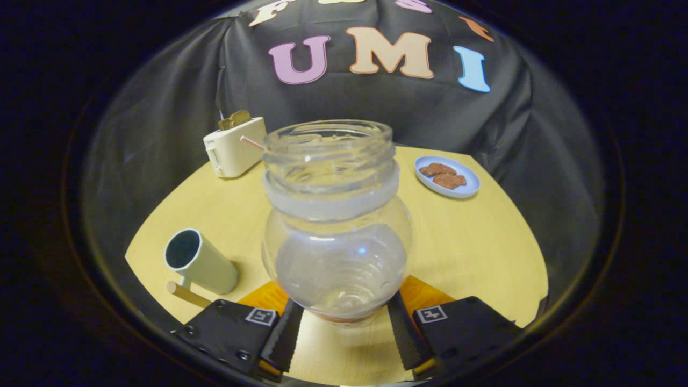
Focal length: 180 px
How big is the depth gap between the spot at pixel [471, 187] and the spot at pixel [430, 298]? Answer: The spot at pixel [471, 187] is 30.9 cm farther back.
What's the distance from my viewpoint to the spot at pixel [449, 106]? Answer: Close to 54.7 cm.
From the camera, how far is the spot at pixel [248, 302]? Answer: It's roughly 7.9 cm from the lens.
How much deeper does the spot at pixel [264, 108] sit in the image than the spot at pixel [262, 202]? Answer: Estimated 33.6 cm.
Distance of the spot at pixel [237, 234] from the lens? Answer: 29.3 cm or so.
